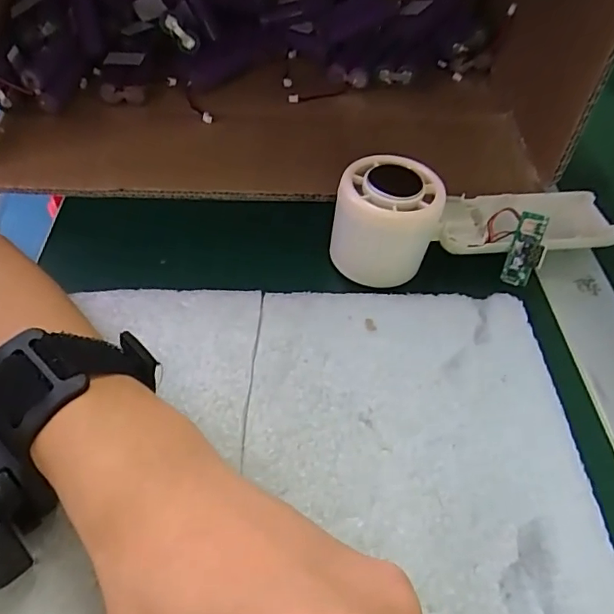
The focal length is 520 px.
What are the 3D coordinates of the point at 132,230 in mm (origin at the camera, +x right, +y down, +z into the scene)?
(-122, -53, 360)

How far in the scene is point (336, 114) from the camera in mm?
433

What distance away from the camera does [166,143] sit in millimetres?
396

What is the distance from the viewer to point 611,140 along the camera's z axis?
55.6cm

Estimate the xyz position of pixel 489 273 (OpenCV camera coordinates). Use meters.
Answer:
(0.103, -0.019, 0.298)

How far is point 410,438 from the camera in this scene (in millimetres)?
233

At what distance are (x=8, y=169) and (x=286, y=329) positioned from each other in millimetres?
239

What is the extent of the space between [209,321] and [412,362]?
105mm

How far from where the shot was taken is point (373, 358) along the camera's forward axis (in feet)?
0.85

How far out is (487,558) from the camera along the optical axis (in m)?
0.20

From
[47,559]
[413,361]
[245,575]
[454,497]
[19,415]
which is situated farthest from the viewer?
[413,361]

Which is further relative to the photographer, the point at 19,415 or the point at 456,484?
the point at 456,484

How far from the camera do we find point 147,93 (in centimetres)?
41.2

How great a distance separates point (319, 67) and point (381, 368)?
0.30 metres

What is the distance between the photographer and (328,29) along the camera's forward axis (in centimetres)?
45.3

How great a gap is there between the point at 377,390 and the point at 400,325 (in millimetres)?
42

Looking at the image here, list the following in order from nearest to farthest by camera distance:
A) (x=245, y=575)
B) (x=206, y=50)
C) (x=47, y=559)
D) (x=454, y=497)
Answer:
(x=245, y=575)
(x=47, y=559)
(x=454, y=497)
(x=206, y=50)

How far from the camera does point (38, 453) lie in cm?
16.7

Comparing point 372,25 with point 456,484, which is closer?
point 456,484

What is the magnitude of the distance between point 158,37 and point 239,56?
0.224 ft

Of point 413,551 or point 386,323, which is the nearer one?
point 413,551

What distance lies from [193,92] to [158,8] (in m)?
0.10

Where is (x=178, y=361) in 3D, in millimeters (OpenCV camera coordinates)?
(-62, 27, 248)
